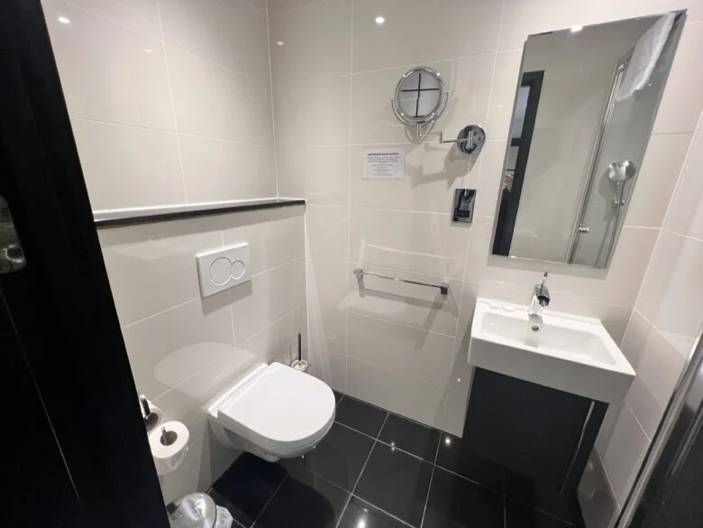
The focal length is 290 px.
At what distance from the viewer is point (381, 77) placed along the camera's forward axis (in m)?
1.31

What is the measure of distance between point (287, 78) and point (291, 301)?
1.20m

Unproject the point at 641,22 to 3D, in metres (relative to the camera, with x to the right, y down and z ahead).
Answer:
(0.96, -0.80, 0.96)

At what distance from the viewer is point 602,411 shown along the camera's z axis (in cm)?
105

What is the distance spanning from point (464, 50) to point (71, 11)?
4.31 ft

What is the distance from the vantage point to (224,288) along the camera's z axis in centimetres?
122

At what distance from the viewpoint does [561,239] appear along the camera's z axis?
1209 millimetres

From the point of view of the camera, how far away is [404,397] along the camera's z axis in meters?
1.75

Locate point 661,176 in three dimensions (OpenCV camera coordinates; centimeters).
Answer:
(110, -31, 102)

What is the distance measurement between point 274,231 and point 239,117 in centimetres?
57

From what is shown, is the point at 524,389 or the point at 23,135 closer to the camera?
the point at 23,135

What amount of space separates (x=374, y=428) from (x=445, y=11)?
208 cm

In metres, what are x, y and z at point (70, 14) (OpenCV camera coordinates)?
(-0.82, -0.73, 0.84)

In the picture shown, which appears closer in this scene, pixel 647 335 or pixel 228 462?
pixel 647 335

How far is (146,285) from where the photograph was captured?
95cm

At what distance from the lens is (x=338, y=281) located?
5.61 ft

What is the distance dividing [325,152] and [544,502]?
1.98 m

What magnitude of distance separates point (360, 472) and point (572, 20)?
6.89 ft

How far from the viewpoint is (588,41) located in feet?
3.37

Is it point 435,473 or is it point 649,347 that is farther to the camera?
point 435,473

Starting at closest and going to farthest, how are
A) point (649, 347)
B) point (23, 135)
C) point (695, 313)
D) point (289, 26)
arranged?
point (23, 135) < point (695, 313) < point (649, 347) < point (289, 26)

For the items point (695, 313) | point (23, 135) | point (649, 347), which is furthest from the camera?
point (649, 347)

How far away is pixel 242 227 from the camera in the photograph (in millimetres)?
1275
